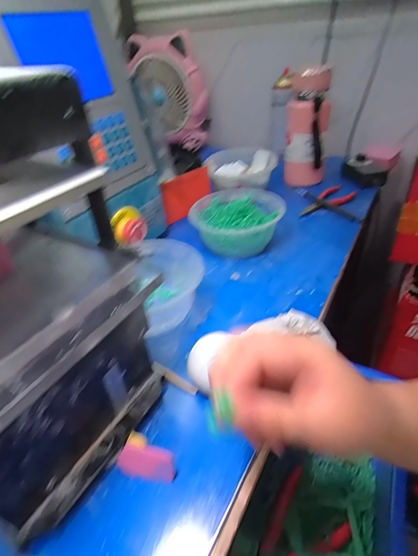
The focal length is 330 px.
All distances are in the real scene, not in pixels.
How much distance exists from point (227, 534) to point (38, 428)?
0.484 feet

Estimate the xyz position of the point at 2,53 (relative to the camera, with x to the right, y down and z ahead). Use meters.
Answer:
(-0.187, -0.204, 0.298)

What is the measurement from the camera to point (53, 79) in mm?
154

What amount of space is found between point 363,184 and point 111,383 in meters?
0.594

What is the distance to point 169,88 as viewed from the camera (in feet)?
2.646

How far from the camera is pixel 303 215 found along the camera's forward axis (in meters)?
0.561

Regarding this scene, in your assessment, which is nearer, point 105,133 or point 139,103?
point 105,133

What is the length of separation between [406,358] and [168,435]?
0.477 meters

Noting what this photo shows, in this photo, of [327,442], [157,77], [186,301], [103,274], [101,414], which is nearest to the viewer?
[327,442]

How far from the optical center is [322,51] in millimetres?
702

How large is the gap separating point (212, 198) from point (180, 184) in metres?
0.073

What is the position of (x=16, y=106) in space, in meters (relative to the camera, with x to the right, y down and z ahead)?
(-0.085, -0.076, 0.145)

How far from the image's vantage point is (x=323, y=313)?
386 millimetres

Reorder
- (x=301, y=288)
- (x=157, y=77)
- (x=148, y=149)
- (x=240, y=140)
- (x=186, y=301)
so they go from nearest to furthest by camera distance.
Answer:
(x=186, y=301) < (x=301, y=288) < (x=148, y=149) < (x=157, y=77) < (x=240, y=140)

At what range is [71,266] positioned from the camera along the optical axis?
0.223 metres

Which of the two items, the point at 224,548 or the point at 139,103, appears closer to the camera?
the point at 224,548

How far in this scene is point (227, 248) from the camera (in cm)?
46.7

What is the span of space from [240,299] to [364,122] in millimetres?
693

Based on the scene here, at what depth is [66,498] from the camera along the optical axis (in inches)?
9.15

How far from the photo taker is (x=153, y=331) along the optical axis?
364 millimetres

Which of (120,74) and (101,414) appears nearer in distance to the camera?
(101,414)

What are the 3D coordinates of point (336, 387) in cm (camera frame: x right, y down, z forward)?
(7.3, 6.3, 18.7)

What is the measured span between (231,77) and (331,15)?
424 millimetres
